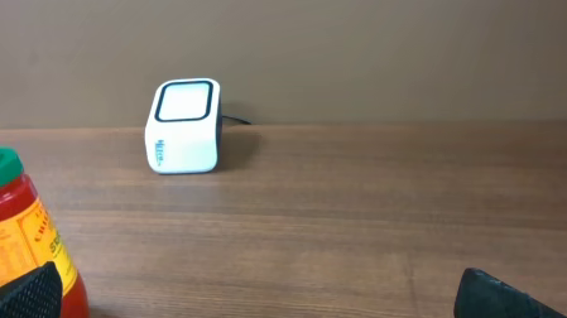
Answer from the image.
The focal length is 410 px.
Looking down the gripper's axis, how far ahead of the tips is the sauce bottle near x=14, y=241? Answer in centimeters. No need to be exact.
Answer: 14 cm
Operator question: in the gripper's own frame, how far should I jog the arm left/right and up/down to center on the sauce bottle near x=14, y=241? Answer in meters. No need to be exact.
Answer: left 0.16 m, then down 0.10 m
